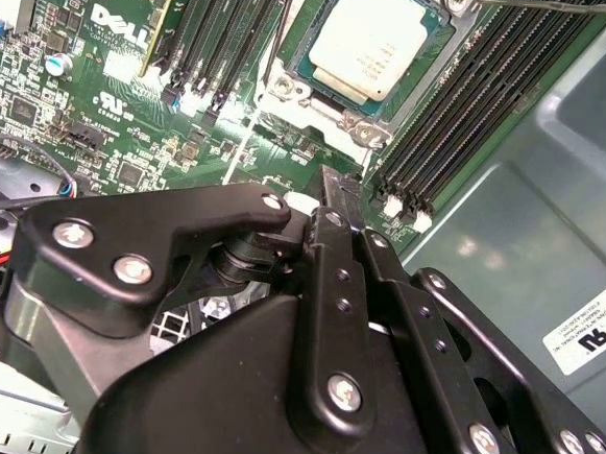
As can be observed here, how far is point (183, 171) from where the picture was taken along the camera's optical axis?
0.738ft

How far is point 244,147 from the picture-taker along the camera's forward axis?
0.217 metres

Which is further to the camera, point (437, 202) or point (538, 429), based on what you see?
point (437, 202)

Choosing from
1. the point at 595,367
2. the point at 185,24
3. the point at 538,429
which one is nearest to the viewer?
the point at 538,429

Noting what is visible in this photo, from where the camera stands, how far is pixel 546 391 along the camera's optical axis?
0.094 meters

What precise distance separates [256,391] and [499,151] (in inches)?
7.82

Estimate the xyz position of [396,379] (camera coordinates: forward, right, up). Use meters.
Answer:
(0.083, 0.019, -0.030)

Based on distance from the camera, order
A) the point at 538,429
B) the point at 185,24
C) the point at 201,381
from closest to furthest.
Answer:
the point at 201,381
the point at 538,429
the point at 185,24

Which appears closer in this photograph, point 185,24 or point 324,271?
point 324,271

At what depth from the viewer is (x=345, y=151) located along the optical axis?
20.4cm

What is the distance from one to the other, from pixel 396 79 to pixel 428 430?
0.158 metres

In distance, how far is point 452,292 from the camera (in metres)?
0.120

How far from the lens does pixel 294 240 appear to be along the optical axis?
116 mm

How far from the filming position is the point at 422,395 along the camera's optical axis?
3.02 inches

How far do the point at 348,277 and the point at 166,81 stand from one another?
13.6 centimetres

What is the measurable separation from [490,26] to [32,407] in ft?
0.949

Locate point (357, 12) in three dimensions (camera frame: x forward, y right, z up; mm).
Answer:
(174, 23, 92)

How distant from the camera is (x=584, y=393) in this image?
132 millimetres

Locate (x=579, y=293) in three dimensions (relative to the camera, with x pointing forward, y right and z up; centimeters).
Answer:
(14.7, 9.9, -2.4)

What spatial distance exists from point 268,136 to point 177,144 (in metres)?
0.048

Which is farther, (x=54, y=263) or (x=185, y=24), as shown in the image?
(x=185, y=24)

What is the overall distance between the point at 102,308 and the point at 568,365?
14.7 cm

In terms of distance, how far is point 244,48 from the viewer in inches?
7.37
